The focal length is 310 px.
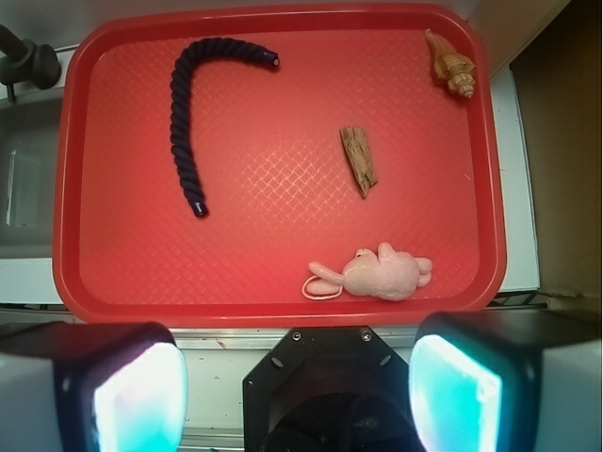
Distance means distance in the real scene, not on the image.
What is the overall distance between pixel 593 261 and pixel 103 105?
48.2 centimetres

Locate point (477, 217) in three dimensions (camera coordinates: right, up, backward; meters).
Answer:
(0.182, 0.013, -0.289)

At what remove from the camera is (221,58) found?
12.32 inches

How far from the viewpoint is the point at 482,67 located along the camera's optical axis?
278 mm

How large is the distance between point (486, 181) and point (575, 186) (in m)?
0.071

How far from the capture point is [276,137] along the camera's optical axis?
30.3cm

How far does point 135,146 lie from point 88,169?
0.183 ft

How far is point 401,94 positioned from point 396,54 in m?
0.045

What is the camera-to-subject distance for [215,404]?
290mm

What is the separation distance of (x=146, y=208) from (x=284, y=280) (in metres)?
0.153

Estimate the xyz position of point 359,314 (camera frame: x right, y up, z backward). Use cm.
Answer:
(6.3, -7.3, -26.7)

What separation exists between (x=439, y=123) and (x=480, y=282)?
15.6 cm

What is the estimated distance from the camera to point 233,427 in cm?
28.7

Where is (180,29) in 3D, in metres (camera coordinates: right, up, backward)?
(-0.112, 0.211, -0.314)

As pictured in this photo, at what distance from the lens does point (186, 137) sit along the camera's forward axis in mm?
299

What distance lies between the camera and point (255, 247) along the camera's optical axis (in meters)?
0.294

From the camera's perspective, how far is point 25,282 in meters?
0.318

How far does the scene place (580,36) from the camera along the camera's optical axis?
0.205 m
